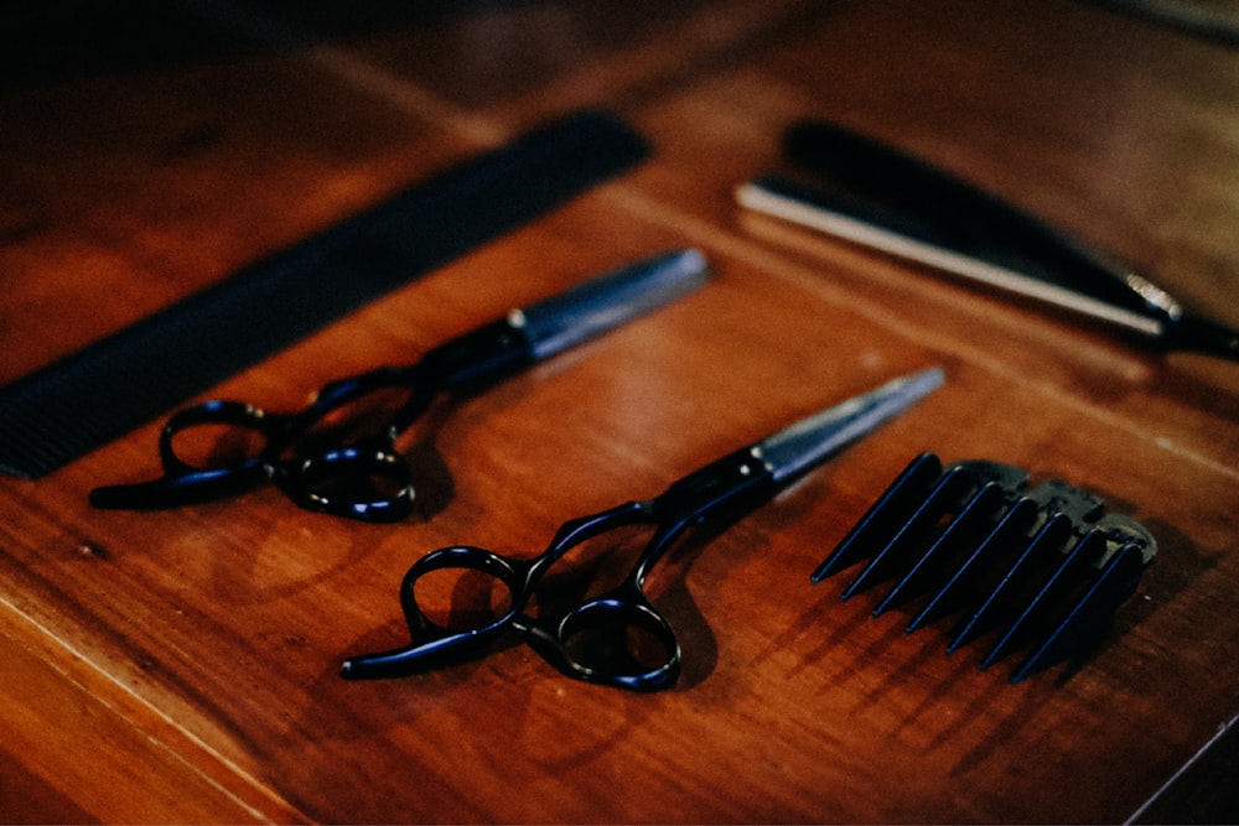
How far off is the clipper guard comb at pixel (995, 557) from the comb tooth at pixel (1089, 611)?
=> approx 0.9 inches
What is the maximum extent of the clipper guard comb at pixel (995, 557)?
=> 2.3 inches end to end.
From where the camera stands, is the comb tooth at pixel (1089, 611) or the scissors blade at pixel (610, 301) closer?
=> The comb tooth is closest.
